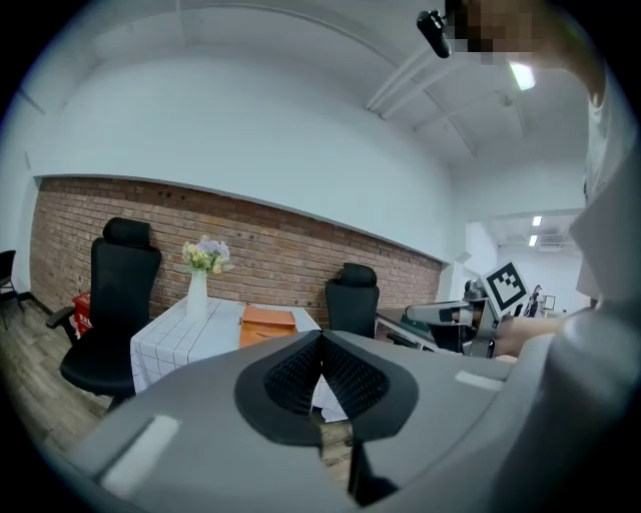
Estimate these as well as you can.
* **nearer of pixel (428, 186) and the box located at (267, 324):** the box located at (267, 324)
